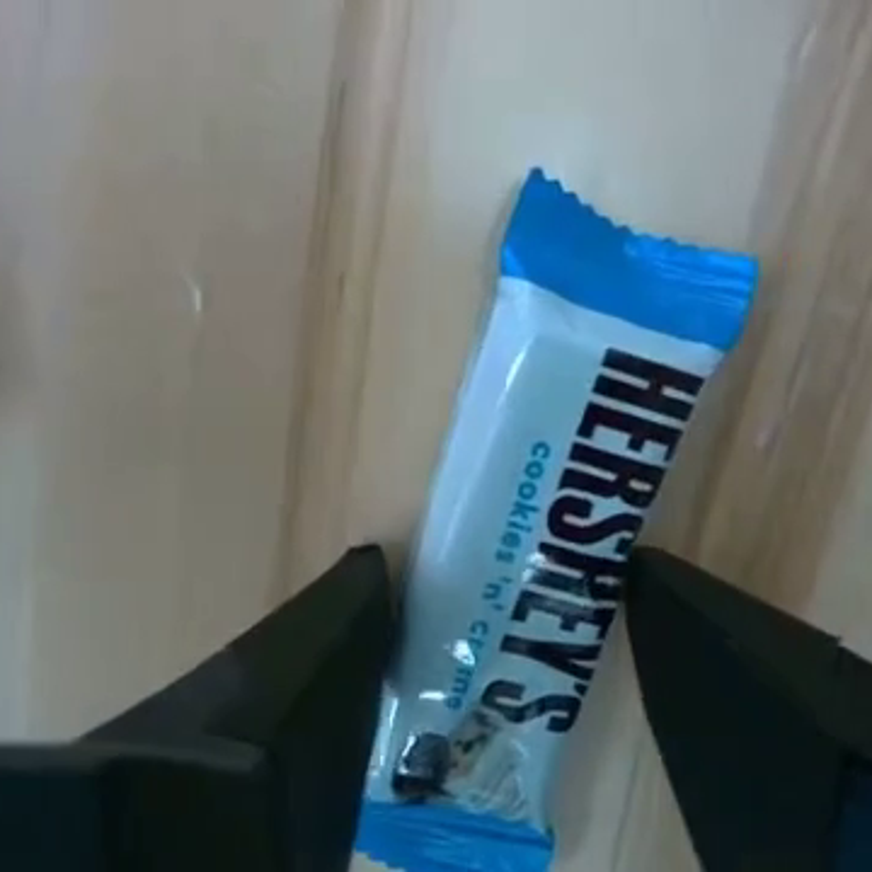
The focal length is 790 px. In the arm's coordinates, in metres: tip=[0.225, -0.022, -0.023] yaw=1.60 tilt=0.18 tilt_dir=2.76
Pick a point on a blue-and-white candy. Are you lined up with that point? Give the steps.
Blue-and-white candy: pixel (563, 521)
Where the gripper would land: (507, 580)
Gap right in the picture ≈ 0.003 m
Gap up in the picture ≈ 0.014 m
Picture right, in the arm's axes = (cos(yaw), sin(yaw)) = (cos(1.60), sin(1.60)) = (-0.029, 1.000)
Picture up, in the arm's axes = (-sin(yaw), cos(yaw)) = (-1.000, -0.029)
Move = gap right × picture right + gap up × picture up = 0.003 × (-0.029, 1.000) + 0.014 × (-1.000, -0.029) = (-0.014, 0.003) m
Goal = tip + move = (0.225, -0.022) + (-0.014, 0.003) = (0.211, -0.019) m
Length of the move = √((-0.014)² + 0.003²) = 0.014 m
Lined up (within 0.02 m)? 0.014 < 0.02, so yes
